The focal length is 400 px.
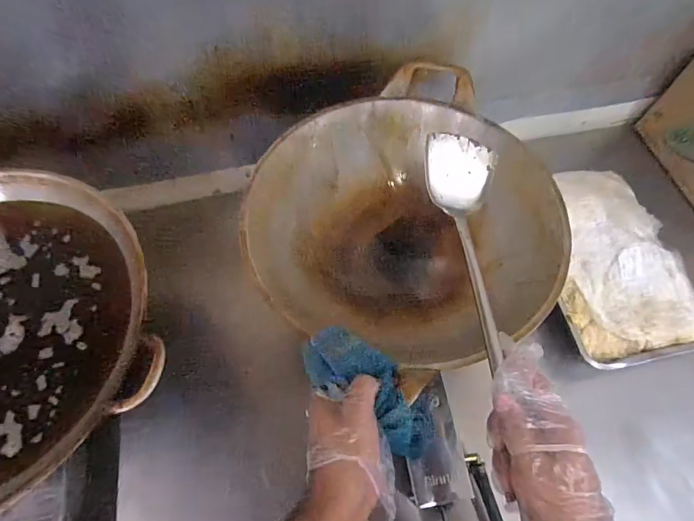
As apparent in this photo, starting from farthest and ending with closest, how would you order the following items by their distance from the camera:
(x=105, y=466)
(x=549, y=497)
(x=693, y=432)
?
(x=693, y=432) > (x=105, y=466) > (x=549, y=497)

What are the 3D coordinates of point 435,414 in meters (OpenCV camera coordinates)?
(0.134, 0.234, 0.606)

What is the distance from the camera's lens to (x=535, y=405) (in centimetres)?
36.3

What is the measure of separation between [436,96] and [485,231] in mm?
231

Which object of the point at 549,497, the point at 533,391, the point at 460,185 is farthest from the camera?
the point at 460,185

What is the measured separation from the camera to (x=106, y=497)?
1.981 feet

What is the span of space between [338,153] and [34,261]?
47.5 cm

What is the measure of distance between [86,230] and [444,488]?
63.2cm

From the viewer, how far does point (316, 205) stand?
0.68m

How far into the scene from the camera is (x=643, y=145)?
0.93 m

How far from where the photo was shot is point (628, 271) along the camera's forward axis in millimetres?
726

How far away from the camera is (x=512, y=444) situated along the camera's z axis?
1.165ft

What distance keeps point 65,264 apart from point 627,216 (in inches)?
36.54

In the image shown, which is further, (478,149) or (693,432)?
(693,432)

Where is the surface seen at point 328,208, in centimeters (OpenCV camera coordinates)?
(-3.2, -9.0, 68.7)

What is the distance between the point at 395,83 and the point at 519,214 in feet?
0.94

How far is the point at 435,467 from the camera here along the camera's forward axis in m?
0.58

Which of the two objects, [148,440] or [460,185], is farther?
[148,440]

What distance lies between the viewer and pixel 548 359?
722 millimetres

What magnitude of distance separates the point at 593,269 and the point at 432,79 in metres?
0.44

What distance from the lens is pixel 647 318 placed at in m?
0.70

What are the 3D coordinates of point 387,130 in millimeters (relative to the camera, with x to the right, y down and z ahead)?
(69, -219, 673)

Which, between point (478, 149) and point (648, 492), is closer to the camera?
point (478, 149)
